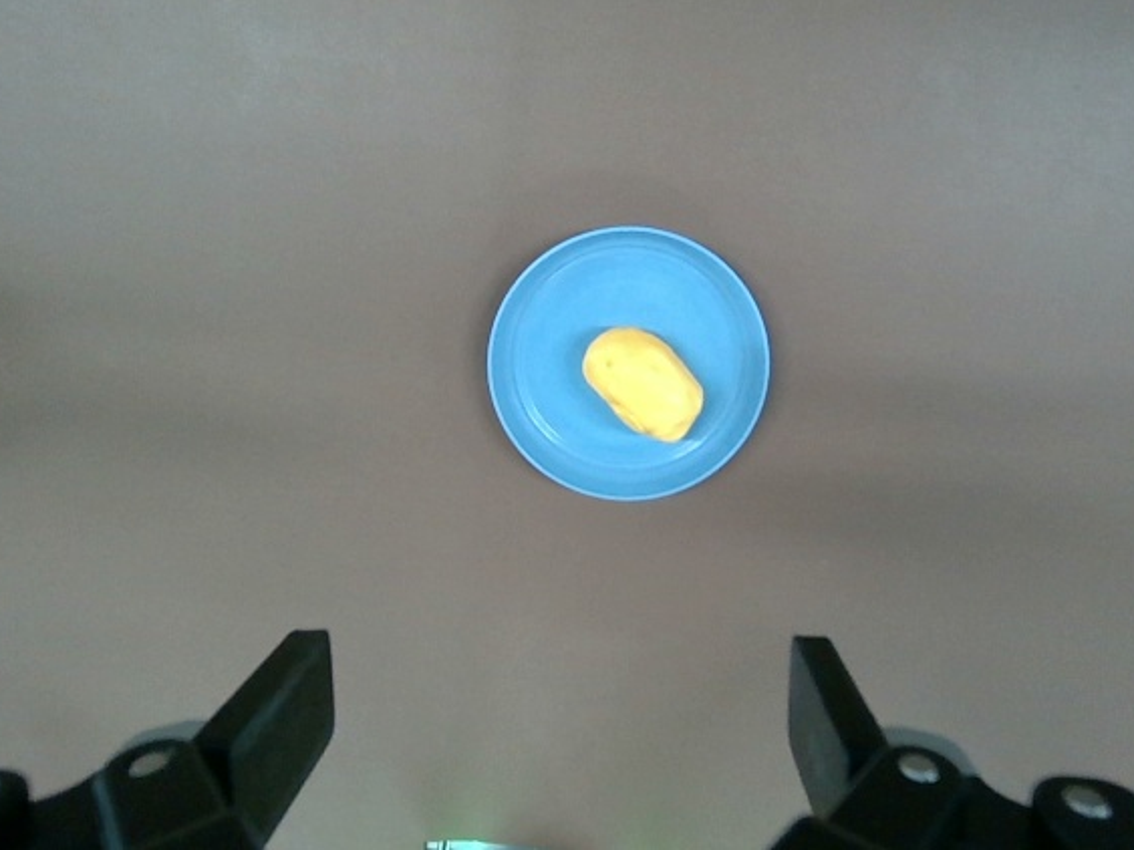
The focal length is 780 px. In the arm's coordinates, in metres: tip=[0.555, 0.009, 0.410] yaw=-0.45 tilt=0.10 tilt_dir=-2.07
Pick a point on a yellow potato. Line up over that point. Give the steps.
Yellow potato: pixel (635, 367)
Going straight down, the gripper lands at: (600, 341)
Offset right in the picture: about 0.023 m
Offset up in the picture: about -0.016 m
Picture right, in the arm's axes = (cos(yaw), sin(yaw)) = (cos(-0.45), sin(-0.45)) = (0.900, -0.435)
Picture up, in the arm's axes = (-sin(yaw), cos(yaw)) = (0.435, 0.900)
Move = offset right * picture right + offset up * picture up = 0.023 * (0.900, -0.435) + (-0.016) * (0.435, 0.900) = (0.014, -0.024) m
Target = tip + move = (0.555, 0.009) + (0.014, -0.024) = (0.569, -0.015) m
Distance to move = sqrt(0.014^2 + (-0.024)^2) = 0.028 m
Lined up already (within 0.02 m)? 0.028 >= 0.02, so no
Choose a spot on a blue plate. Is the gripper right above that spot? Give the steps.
Blue plate: pixel (643, 276)
Going straight down, the gripper lands at: (600, 341)
Offset right in the picture: about 0.031 m
Offset up in the picture: about 0.040 m
Picture right, in the arm's axes = (cos(yaw), sin(yaw)) = (cos(-0.45), sin(-0.45)) = (0.900, -0.435)
Picture up, in the arm's axes = (-sin(yaw), cos(yaw)) = (0.435, 0.900)
Move = offset right * picture right + offset up * picture up = 0.031 * (0.900, -0.435) + 0.040 * (0.435, 0.900) = (0.045, 0.023) m
Target = tip + move = (0.555, 0.009) + (0.045, 0.023) = (0.600, 0.032) m
Distance to move = sqrt(0.045^2 + 0.023^2) = 0.051 m
Lined up (within 0.02 m)? 0.051 >= 0.02, so no
